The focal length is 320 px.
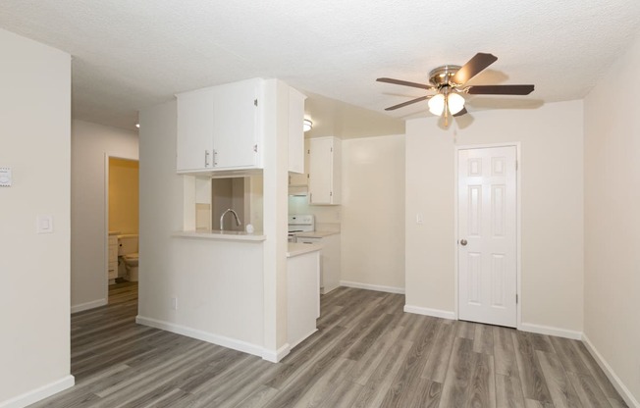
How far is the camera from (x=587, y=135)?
3.07m

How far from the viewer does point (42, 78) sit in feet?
7.26

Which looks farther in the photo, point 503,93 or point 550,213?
point 550,213

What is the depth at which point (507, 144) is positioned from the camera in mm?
3514

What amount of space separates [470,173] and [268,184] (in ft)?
7.93

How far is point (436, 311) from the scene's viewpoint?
3869 mm

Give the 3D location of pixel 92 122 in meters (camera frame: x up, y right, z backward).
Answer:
(1.10, -3.05, -4.23)

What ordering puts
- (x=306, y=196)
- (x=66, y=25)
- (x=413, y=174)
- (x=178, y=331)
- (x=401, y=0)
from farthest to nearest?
(x=306, y=196) > (x=413, y=174) > (x=178, y=331) > (x=66, y=25) > (x=401, y=0)

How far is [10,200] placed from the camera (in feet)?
6.77

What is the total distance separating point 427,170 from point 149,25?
3.18 m

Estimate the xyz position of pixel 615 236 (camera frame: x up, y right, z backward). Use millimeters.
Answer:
(-248, 2228, -2373)

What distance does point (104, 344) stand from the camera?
3.06 meters

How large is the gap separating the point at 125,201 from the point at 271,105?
5.09 meters

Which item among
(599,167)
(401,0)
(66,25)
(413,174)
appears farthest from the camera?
(413,174)

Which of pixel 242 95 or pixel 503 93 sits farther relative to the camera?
pixel 242 95

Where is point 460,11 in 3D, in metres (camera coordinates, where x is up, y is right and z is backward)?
(1.07, 0.78, -1.74)

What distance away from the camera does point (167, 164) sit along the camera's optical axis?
347cm

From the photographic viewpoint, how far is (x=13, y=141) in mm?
2078

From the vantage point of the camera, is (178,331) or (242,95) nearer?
(242,95)

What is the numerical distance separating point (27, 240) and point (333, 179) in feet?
12.3

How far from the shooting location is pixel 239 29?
1963 millimetres

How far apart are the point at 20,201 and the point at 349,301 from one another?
12.1 feet

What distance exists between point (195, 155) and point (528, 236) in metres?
3.60
